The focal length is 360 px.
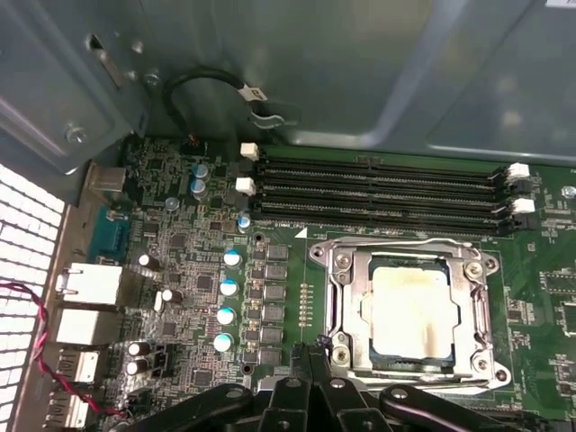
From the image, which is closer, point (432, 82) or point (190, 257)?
point (432, 82)

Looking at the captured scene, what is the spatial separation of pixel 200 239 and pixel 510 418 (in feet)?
0.58

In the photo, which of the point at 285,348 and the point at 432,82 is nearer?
the point at 432,82

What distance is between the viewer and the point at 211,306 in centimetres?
18.3

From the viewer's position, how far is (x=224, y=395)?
0.337 feet

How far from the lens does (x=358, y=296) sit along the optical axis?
0.593 feet

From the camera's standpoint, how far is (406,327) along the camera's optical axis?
0.17m

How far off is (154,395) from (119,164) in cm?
12.4

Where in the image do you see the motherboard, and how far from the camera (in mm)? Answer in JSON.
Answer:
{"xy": [190, 271], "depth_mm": 188}

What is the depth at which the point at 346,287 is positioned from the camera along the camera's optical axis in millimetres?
183

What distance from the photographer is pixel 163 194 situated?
0.20 meters

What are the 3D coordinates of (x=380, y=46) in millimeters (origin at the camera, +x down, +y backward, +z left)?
(-69, -140, -37)

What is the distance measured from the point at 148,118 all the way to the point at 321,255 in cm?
11.8

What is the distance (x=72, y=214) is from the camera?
0.16m

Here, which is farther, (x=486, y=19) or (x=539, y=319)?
(x=539, y=319)

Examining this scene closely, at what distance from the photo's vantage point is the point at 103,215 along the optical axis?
0.18m

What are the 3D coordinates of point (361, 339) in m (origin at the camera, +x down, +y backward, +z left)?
(0.058, -0.174, -0.036)

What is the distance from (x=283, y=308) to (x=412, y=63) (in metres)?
0.13

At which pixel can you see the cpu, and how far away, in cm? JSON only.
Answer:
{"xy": [409, 310], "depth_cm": 17.8}
